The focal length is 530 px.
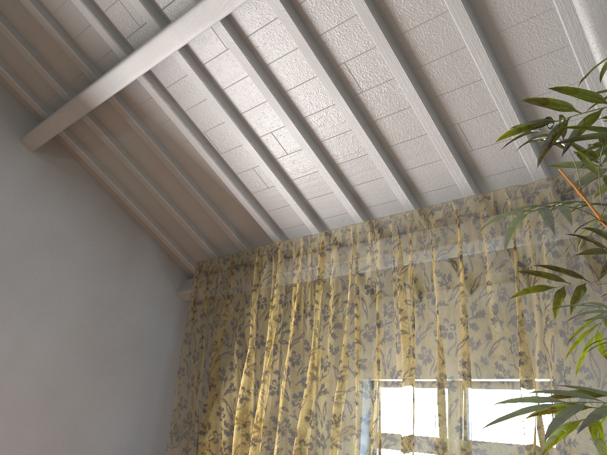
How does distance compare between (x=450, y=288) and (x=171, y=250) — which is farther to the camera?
(x=450, y=288)

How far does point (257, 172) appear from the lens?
3994mm

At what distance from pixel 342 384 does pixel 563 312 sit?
1122cm

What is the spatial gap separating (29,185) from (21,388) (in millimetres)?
1659

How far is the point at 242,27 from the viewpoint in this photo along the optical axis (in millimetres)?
3155

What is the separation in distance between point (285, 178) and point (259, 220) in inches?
20.7

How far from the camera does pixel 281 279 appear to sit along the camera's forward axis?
13957 mm

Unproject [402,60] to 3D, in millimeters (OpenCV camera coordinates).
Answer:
(537, -910, 2858)

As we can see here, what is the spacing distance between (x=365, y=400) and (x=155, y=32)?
33.8ft

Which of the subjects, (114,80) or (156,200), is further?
(156,200)

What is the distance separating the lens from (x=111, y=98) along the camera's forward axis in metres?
3.95

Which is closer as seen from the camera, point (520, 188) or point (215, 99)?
point (215, 99)

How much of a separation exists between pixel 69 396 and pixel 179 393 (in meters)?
11.0

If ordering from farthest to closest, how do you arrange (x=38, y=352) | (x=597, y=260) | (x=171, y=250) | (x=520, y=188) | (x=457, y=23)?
(x=520, y=188), (x=597, y=260), (x=171, y=250), (x=38, y=352), (x=457, y=23)

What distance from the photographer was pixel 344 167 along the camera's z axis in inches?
143

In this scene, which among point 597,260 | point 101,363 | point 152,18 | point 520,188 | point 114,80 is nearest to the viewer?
point 152,18

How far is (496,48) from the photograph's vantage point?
266cm

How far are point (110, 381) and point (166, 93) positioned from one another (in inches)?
102

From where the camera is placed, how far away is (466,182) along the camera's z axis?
3.23 metres

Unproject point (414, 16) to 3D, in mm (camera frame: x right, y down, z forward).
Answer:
(573, -1087, 2712)

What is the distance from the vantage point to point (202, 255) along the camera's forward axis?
16.8 feet

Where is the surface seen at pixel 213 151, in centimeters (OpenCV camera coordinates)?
(-69, -58, 401)

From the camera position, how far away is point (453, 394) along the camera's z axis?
1067cm
